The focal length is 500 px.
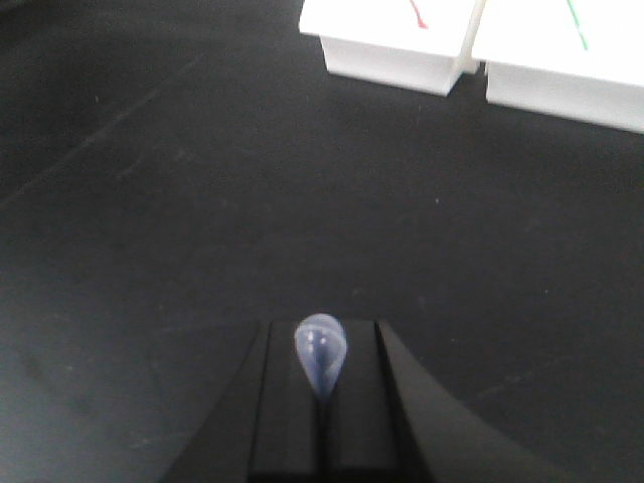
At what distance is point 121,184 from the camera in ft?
1.300

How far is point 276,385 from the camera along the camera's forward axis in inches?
3.61

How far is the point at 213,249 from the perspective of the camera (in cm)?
33.9

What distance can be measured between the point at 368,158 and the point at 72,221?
0.228 m

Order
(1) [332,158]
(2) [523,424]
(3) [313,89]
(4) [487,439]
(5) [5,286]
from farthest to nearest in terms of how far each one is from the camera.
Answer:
1. (3) [313,89]
2. (1) [332,158]
3. (5) [5,286]
4. (2) [523,424]
5. (4) [487,439]

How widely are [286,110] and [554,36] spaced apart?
22.8 centimetres

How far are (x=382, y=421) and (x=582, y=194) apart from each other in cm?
31.6

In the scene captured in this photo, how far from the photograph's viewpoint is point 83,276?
332mm

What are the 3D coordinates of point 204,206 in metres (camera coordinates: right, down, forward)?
(-0.088, -0.015, 0.371)

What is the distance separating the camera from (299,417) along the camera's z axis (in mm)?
83

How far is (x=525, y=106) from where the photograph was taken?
41.6 cm

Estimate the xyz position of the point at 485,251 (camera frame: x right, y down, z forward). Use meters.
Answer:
(0.105, 0.016, 0.320)

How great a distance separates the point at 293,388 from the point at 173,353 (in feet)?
0.703

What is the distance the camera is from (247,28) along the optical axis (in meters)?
0.579

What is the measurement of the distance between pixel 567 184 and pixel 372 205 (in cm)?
13.8

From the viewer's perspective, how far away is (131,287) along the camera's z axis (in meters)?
0.322

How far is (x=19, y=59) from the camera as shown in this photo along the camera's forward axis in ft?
1.867

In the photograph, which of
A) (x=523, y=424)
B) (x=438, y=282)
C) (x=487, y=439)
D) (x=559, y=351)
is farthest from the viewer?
(x=438, y=282)

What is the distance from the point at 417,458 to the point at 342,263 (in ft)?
0.837

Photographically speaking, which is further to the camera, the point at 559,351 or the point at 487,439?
the point at 559,351

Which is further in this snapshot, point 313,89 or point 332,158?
point 313,89

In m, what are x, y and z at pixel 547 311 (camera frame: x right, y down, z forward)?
(0.128, 0.049, 0.286)
